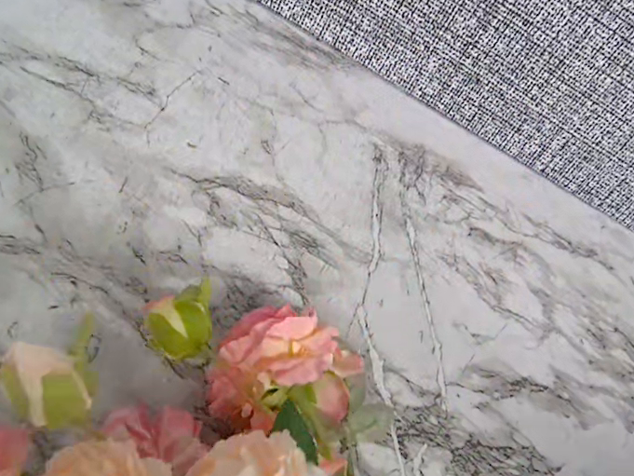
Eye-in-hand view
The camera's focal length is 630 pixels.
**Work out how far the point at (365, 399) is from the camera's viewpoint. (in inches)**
13.8 inches

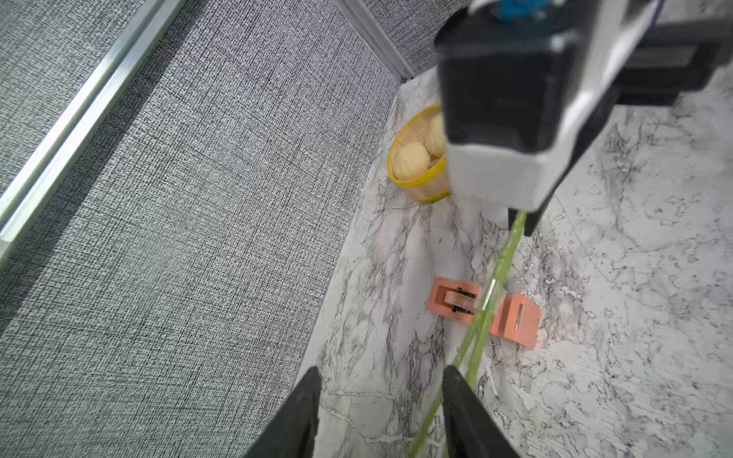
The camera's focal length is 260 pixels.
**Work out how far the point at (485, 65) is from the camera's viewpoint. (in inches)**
2.5 inches

